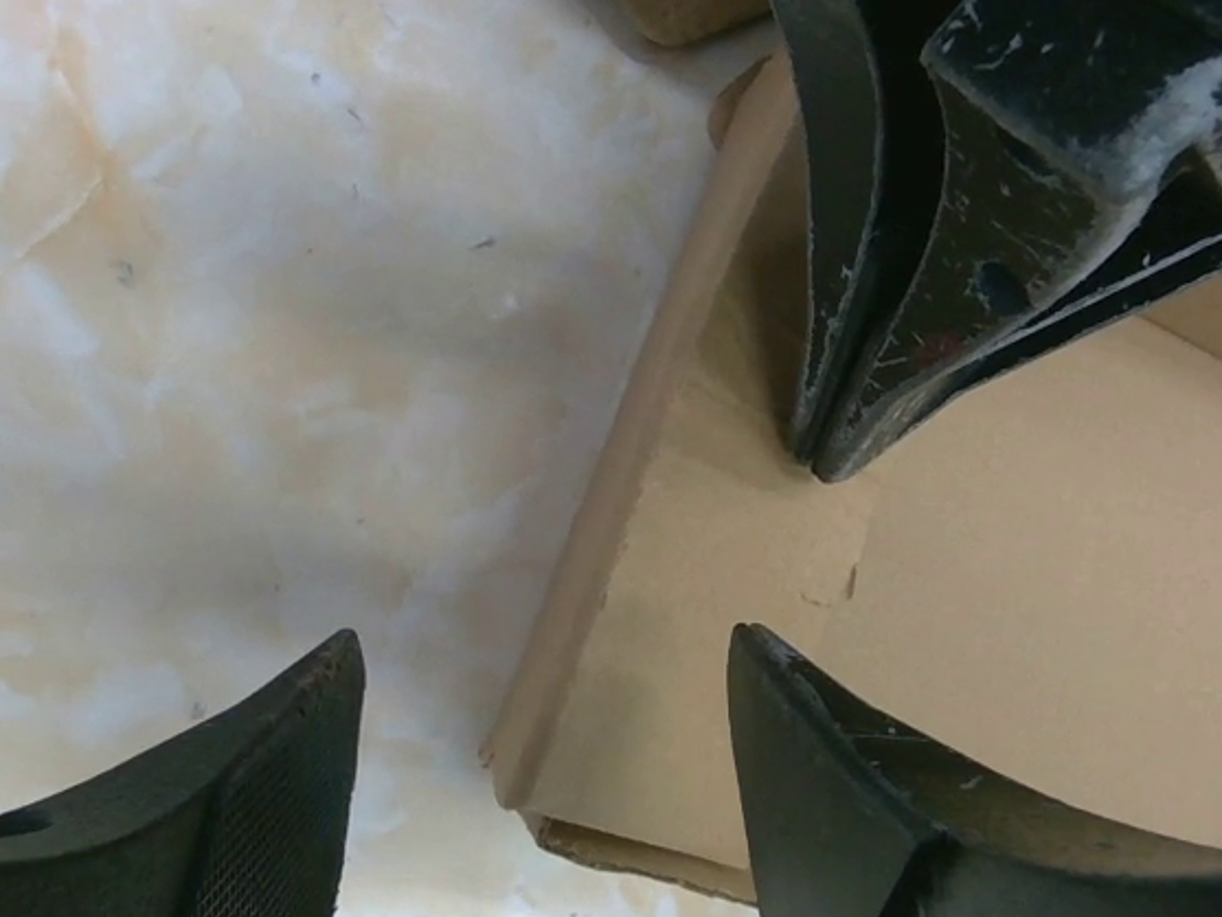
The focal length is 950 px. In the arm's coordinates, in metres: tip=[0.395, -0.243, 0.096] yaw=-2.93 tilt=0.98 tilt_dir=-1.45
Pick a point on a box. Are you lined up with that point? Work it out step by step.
Box: pixel (1126, 582)
Where the gripper would land if it went straight down: (501, 641)
Gap right in the picture ≈ 0.176 m
Gap up in the picture ≈ 0.016 m
Picture right, in the arm's axes = (cos(yaw), sin(yaw)) = (cos(-2.93), sin(-2.93)) = (-0.978, -0.210)
Picture up, in the arm's axes = (-sin(yaw), cos(yaw)) = (0.210, -0.978)
Move = gap right × picture right + gap up × picture up = 0.176 × (-0.978, -0.210) + 0.016 × (0.210, -0.978) = (-0.169, -0.053) m
Target = tip + move = (0.395, -0.243) + (-0.169, -0.053) = (0.226, -0.296) m
Distance to move = √((-0.169)² + (-0.053)²) = 0.177 m
Lined up (within 0.02 m)? 0.177 ≥ 0.02, so no
